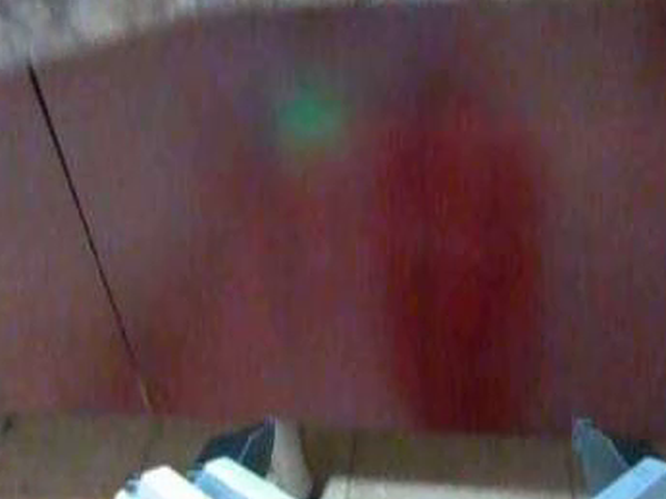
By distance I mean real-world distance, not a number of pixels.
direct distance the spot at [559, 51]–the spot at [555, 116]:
1.7 in
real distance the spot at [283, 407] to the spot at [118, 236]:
9.0 in
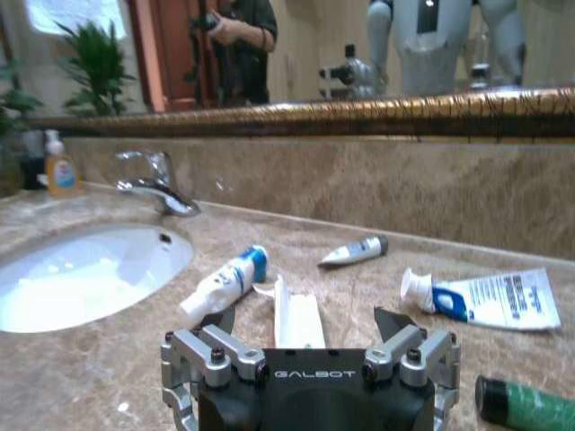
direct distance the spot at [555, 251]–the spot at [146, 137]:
36.2 in
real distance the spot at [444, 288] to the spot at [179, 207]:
22.5 in
